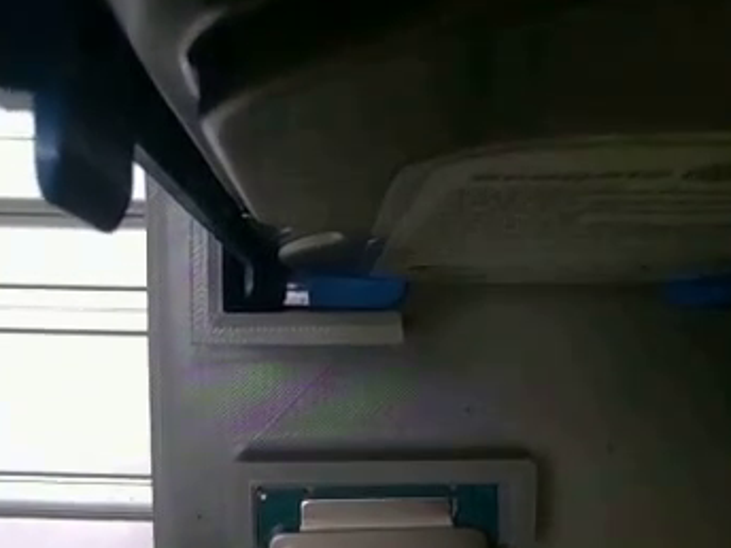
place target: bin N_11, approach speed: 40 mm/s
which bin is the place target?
The place target is bin N_11.
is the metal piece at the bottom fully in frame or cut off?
cut off by the bottom edge
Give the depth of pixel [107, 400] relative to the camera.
approximately 17.0 centimetres
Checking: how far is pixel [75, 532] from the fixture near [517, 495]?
approximately 9.2 centimetres
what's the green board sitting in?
a grey rectangular frame
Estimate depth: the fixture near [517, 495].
approximately 15.7 centimetres
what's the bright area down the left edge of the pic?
It's a bright white area crossed by dark horizontal lines.
